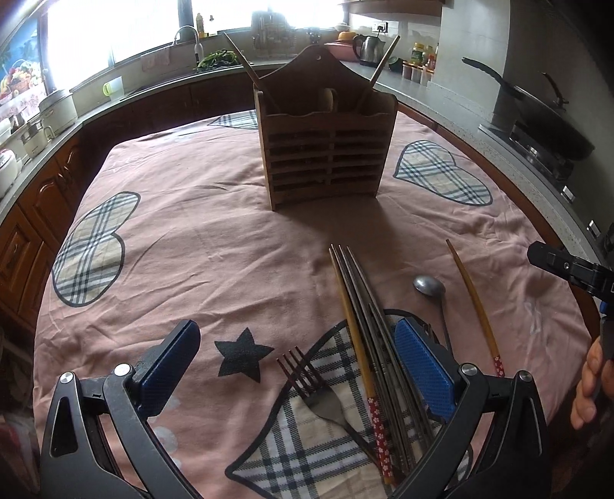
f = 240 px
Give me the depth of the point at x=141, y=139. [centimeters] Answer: 46.4
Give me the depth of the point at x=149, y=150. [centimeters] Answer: 41.4
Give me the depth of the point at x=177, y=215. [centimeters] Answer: 27.1
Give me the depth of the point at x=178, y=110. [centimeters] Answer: 102.7
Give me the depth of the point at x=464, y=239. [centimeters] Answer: 24.7
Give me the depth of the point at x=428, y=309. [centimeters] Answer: 19.2
